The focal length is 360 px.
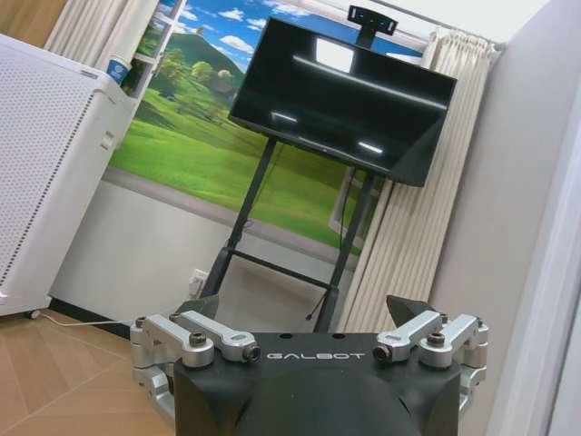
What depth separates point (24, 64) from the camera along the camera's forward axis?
4.572 ft

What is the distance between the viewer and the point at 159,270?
1.80 metres

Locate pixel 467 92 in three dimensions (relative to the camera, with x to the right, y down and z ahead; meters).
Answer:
(0.956, -0.681, 1.865)

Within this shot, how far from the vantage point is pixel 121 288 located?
70.37 inches

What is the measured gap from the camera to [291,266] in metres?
1.83

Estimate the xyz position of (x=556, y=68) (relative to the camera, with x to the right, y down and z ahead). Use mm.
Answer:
(1101, -623, 1441)

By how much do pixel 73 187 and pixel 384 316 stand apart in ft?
4.84

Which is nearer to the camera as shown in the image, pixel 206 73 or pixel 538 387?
pixel 538 387

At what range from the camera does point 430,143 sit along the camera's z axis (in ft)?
5.47

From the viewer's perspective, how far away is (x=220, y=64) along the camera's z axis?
1961 millimetres

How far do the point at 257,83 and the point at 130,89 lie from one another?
747mm

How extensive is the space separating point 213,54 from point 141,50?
40.0cm

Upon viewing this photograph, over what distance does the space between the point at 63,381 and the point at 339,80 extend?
1640 mm

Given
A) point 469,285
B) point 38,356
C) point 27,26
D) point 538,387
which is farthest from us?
point 27,26

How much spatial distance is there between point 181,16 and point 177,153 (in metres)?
0.80

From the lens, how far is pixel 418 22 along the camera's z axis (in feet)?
6.49

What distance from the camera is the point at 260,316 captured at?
5.894ft

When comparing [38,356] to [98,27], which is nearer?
[38,356]

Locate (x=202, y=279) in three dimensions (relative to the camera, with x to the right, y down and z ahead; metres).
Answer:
(-0.421, 0.292, 1.794)

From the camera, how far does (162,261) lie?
181.2cm

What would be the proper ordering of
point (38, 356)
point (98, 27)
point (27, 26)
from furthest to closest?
point (98, 27) → point (27, 26) → point (38, 356)

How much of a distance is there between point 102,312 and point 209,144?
1.01m

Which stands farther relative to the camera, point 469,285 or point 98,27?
point 98,27
